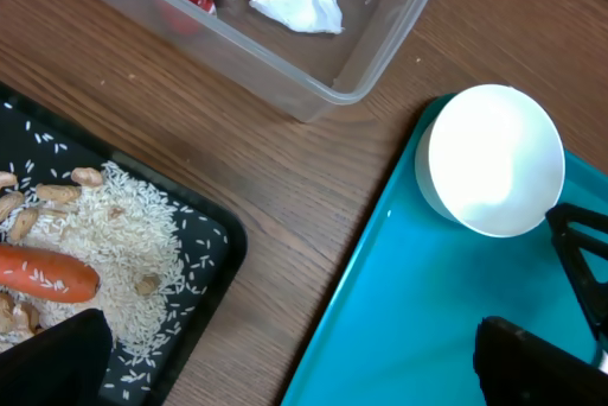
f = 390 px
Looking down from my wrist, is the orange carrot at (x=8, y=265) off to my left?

Yes.

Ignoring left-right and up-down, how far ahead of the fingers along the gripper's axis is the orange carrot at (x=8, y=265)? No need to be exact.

Around 13 centimeters.

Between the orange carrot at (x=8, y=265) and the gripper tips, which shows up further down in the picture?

The gripper tips.

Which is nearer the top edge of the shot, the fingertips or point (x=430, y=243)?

Point (x=430, y=243).

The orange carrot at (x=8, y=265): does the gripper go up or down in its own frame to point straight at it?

Down.

